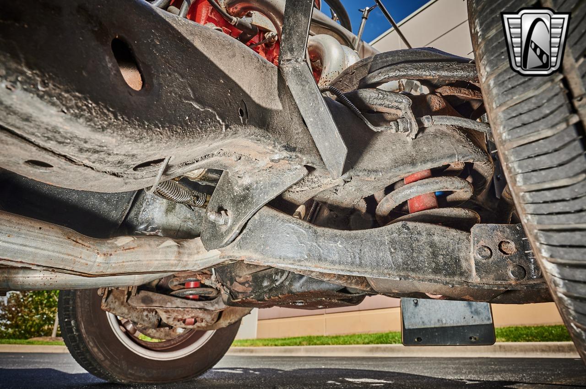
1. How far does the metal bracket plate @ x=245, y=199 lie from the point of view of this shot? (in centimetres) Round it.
Somewhere near 52 centimetres.
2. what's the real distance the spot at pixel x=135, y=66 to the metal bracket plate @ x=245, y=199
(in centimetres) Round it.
Roughly 21 centimetres in a straight line.
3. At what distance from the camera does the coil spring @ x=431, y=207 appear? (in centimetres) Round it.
It's about 59 centimetres away.
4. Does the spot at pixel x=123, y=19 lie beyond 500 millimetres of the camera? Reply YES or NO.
NO
